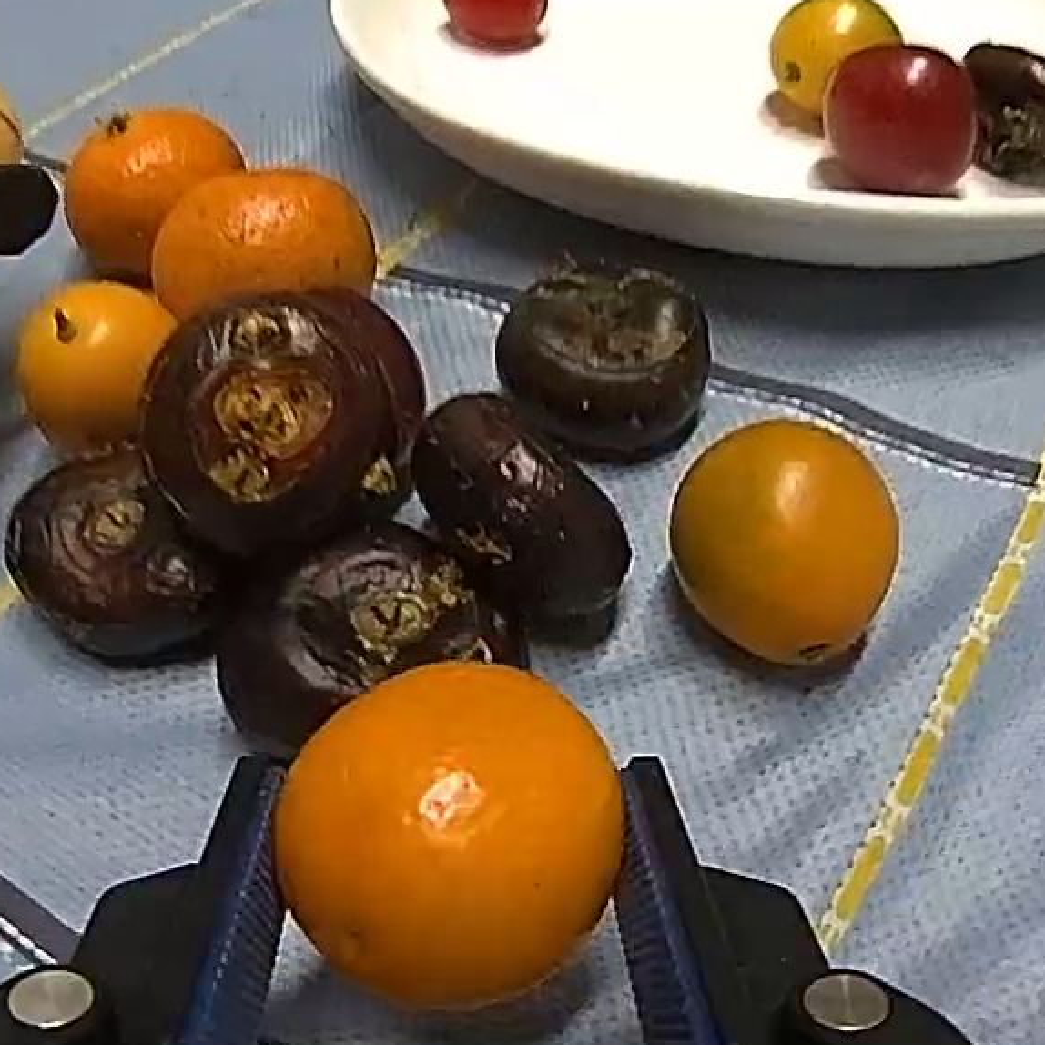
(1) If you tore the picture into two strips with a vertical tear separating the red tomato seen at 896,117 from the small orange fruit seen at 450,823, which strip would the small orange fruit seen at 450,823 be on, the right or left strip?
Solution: left
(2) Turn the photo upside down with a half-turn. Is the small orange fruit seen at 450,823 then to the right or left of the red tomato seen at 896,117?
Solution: right
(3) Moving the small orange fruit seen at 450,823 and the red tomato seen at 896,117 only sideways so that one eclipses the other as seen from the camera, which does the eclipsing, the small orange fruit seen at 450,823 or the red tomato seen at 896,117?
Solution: the small orange fruit
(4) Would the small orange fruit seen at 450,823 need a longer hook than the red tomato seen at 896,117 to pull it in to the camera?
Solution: no
